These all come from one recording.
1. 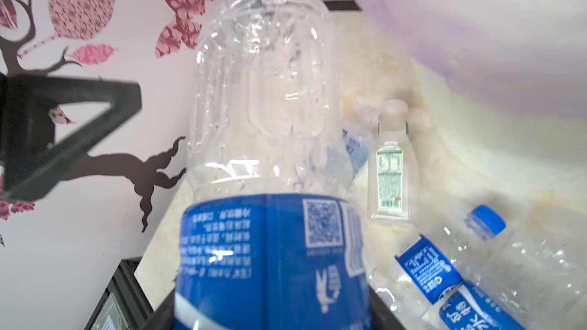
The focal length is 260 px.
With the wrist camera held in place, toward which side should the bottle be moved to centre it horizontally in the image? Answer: left
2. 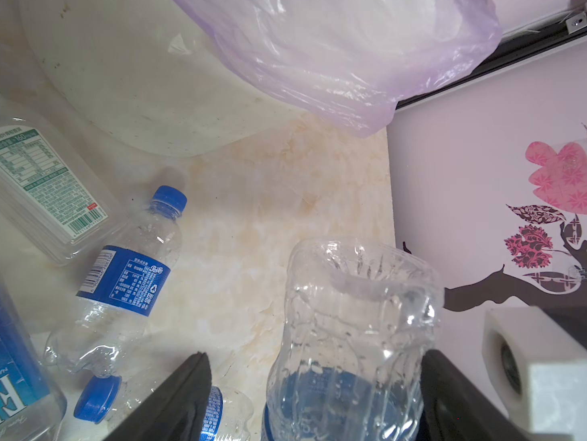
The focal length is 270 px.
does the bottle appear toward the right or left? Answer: left
